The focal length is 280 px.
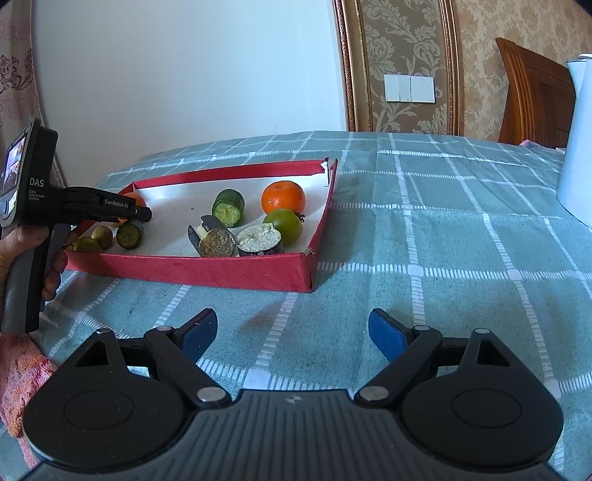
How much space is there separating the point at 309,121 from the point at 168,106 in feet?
1.626

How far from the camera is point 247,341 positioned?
0.530 ft

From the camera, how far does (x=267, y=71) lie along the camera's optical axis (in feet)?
2.467

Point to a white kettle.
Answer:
(577, 147)

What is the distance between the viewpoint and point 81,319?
0.605 ft

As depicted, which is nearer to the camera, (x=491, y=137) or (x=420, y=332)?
(x=420, y=332)

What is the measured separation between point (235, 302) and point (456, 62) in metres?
0.962

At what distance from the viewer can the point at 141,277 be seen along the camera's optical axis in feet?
0.724

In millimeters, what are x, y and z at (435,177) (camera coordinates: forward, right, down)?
(335, 193, -95)

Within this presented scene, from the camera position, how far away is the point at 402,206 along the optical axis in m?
0.278

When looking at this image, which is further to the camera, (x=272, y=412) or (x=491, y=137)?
(x=491, y=137)

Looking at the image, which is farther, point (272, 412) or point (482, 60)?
point (482, 60)

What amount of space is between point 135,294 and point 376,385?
0.722 ft

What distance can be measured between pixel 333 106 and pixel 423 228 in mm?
726

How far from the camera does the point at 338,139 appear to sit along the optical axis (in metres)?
0.532

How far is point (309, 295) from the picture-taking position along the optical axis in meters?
0.189

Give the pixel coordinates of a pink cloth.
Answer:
(19, 370)

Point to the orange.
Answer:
(137, 198)

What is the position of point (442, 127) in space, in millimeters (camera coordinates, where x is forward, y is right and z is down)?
(761, 492, -397)

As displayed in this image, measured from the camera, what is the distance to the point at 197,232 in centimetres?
22.3
